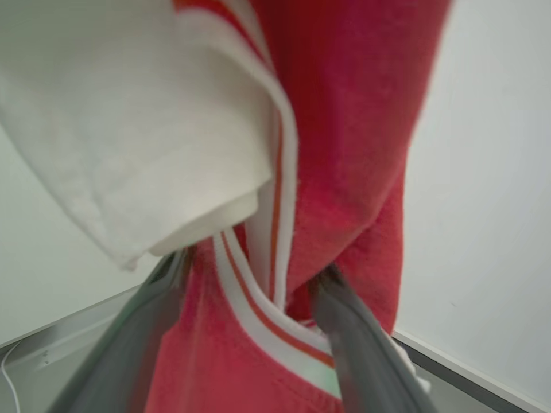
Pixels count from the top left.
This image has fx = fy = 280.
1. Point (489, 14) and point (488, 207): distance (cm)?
About 31.3 centimeters
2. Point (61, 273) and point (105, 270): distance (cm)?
About 9.9 centimeters
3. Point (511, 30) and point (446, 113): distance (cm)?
About 14.1 centimeters
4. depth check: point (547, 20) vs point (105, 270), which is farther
Point (105, 270)
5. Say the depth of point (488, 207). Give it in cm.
About 52.9 centimeters
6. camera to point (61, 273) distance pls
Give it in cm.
About 57.3 centimeters
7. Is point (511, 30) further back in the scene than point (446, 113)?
No
